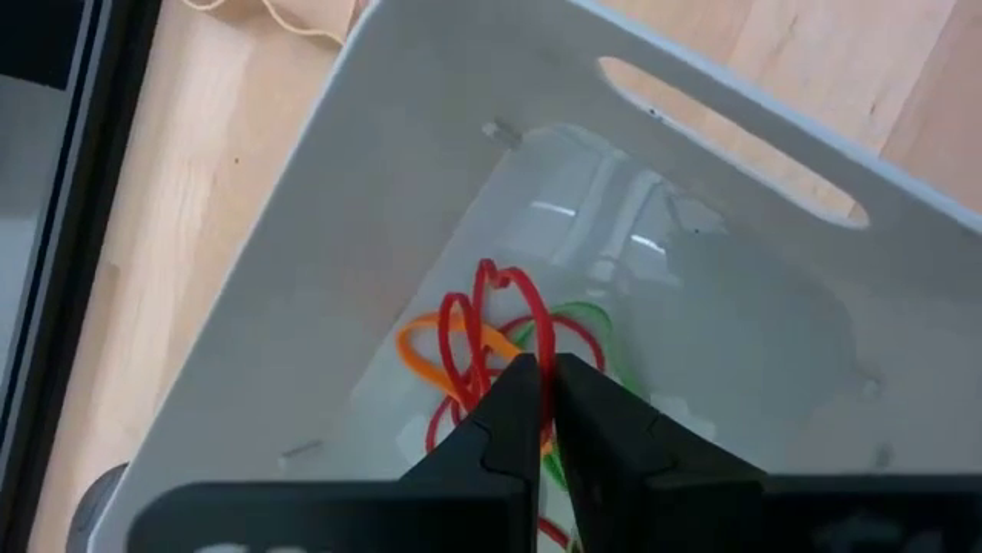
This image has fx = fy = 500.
> Would you need to slide right to line up with the bin near x=459, y=169?
(A) Yes (B) No
B
> How far above or below the gripper's pointing line is the bin near x=459, y=169 in the wrist camera image?
(A) 35 mm up (B) 35 mm down
A
> How far in front of the tool tip does the bin near x=459, y=169 sit along the gripper's pointing direction, ignoring sideways offset?
(A) 280 mm (B) 169 mm (C) 62 mm (D) 103 mm
C
